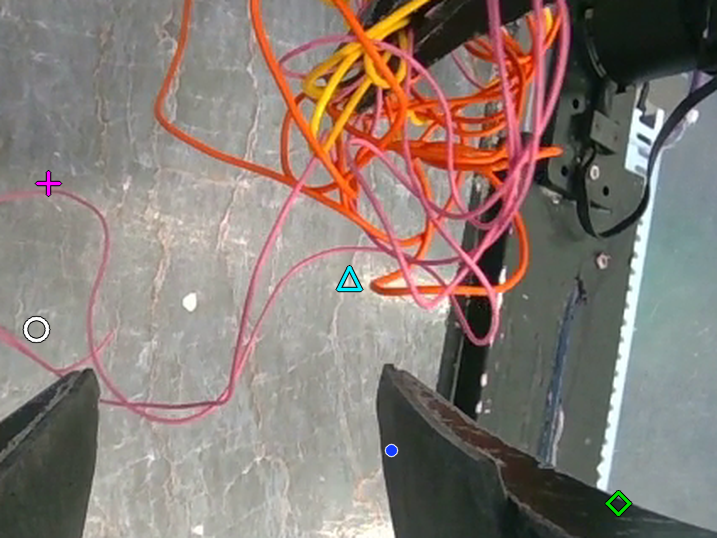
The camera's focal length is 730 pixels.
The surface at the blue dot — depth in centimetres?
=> 13.7 centimeters
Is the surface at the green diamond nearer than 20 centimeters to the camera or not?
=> Yes
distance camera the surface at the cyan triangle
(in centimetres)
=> 35.5 centimeters
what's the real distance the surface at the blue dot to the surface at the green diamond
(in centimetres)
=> 5.3 centimeters
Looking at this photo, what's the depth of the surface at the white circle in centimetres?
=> 26.0 centimeters
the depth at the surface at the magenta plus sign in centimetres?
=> 26.3 centimeters
